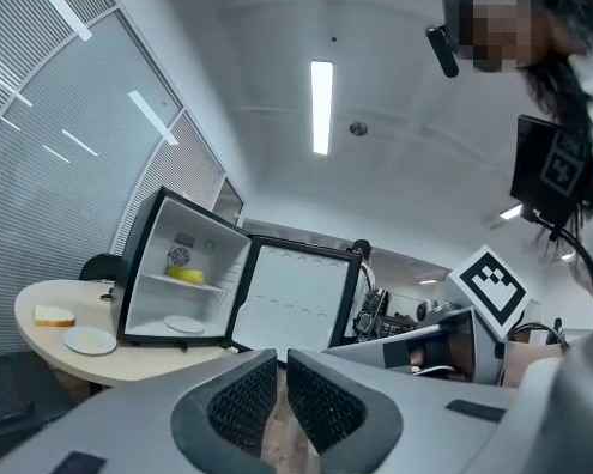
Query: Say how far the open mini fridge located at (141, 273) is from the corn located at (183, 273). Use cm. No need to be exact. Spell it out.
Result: Seventeen centimetres.
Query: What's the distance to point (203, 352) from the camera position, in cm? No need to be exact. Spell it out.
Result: Fifty centimetres.
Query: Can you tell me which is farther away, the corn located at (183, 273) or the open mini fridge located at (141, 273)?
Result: The corn.
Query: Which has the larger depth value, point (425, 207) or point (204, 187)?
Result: Point (425, 207).
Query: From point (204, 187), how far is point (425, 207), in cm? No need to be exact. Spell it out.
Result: Three hundred sixty-four centimetres.
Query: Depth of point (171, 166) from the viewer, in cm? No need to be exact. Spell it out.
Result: One hundred fifty centimetres.
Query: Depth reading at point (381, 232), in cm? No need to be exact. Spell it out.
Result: Two hundred ninety-nine centimetres.
